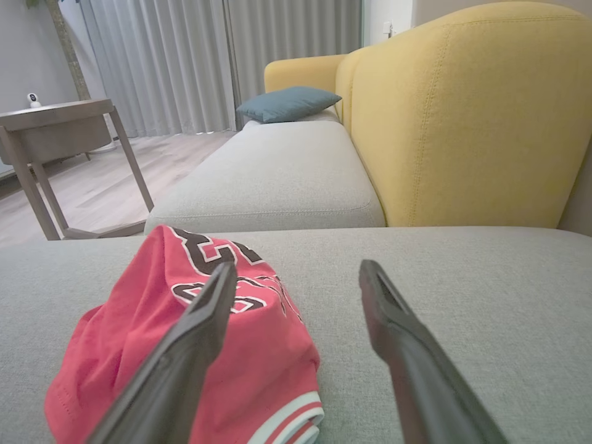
pixel of the garment	(x=133, y=319)
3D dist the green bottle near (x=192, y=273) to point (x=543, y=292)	not in frame
